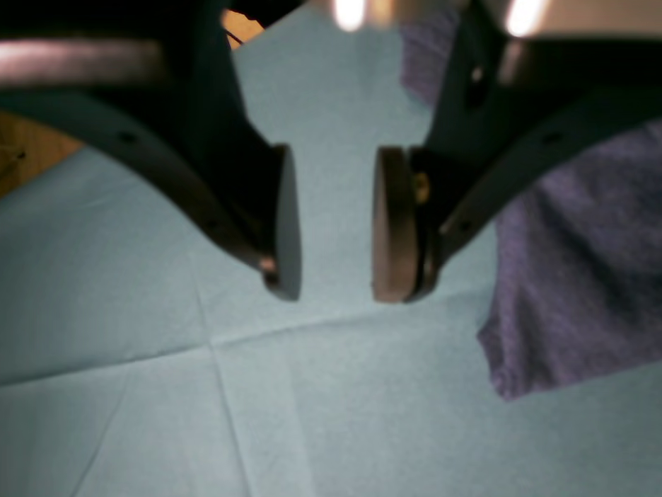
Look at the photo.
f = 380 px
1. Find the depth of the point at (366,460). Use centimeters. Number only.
22.8
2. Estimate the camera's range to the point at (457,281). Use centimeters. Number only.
19.2
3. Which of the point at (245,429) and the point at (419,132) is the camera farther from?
point at (245,429)
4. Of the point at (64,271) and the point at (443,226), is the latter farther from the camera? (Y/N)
N
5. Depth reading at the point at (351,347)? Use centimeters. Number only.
22.4
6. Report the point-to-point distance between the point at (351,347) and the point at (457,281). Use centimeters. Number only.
7.5
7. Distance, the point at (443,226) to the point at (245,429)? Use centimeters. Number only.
24.9
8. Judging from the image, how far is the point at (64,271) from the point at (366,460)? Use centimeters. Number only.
30.3
